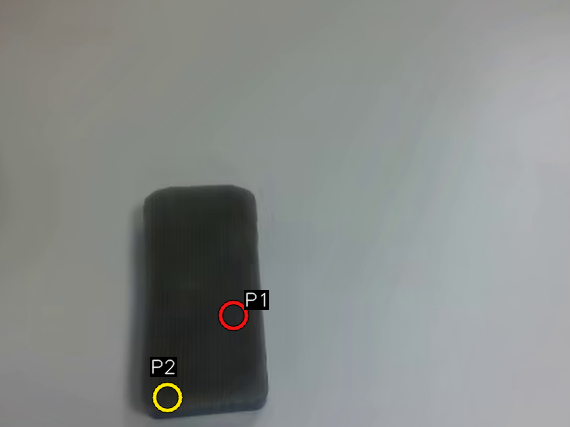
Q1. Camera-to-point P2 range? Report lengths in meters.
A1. 0.256 m

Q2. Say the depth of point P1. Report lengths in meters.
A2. 0.267 m

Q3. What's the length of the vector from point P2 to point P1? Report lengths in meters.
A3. 0.039 m

